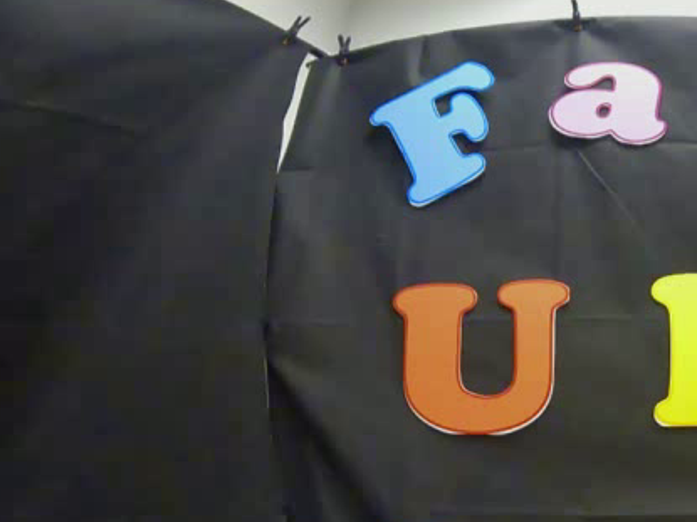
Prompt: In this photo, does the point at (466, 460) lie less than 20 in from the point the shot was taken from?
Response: No.

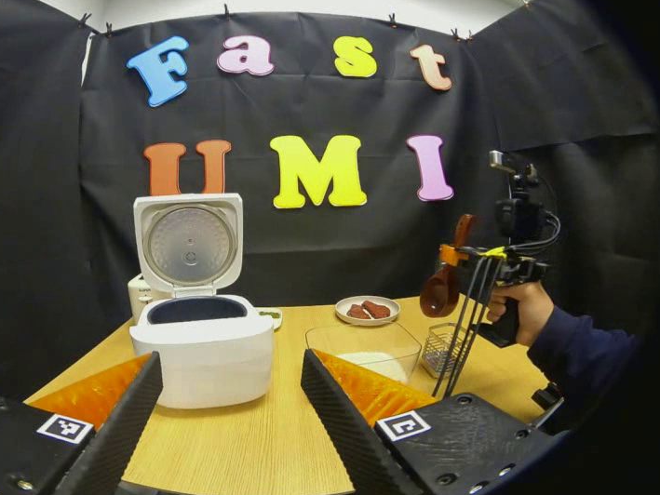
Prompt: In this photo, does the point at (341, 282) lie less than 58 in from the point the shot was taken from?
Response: Yes.

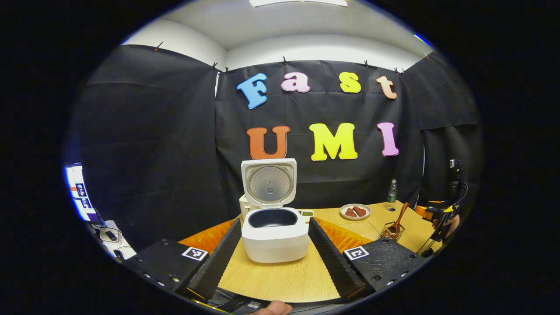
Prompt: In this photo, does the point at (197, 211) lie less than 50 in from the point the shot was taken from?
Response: Yes.

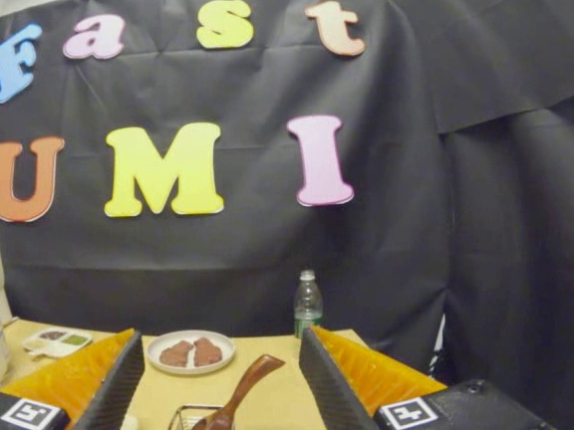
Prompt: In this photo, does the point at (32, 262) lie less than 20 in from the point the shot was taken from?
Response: No.

